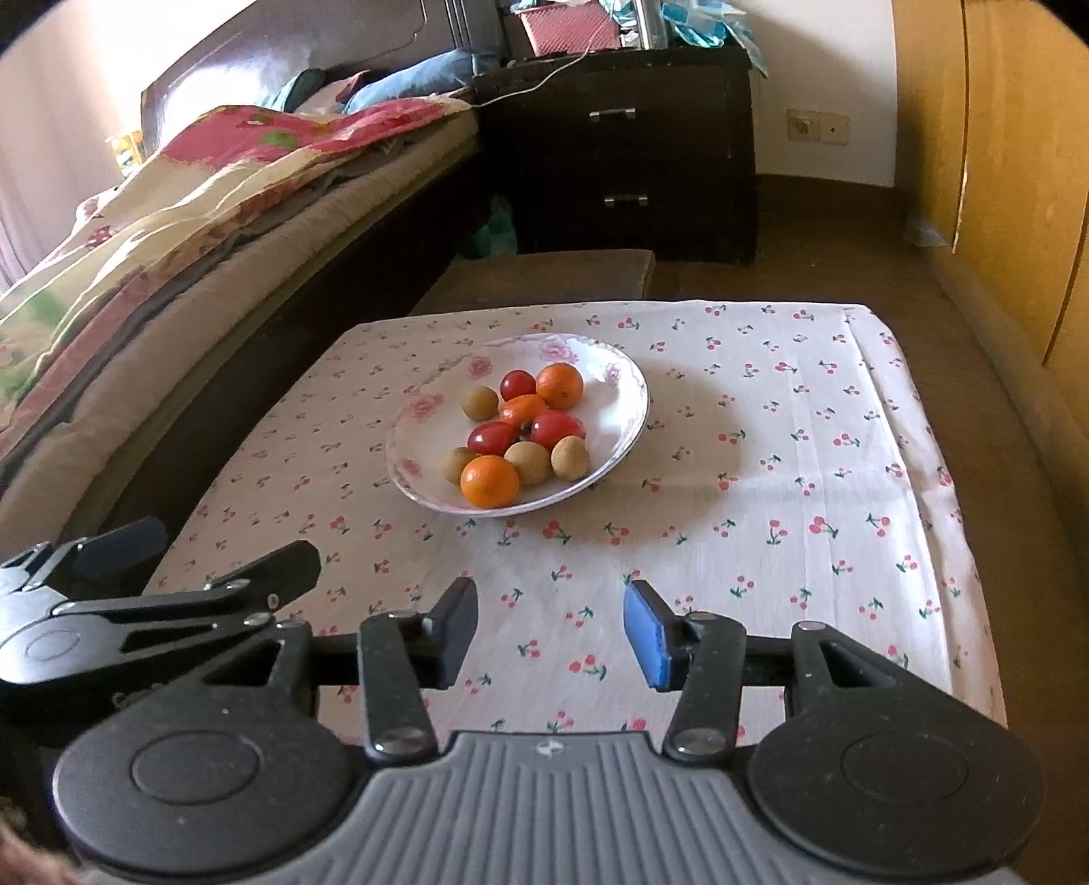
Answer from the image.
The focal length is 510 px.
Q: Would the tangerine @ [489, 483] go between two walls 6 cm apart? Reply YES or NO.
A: YES
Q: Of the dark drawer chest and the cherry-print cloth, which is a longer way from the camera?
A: The dark drawer chest is the farther one.
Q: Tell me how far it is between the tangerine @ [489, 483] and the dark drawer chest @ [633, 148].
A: Just about 90.1 cm.
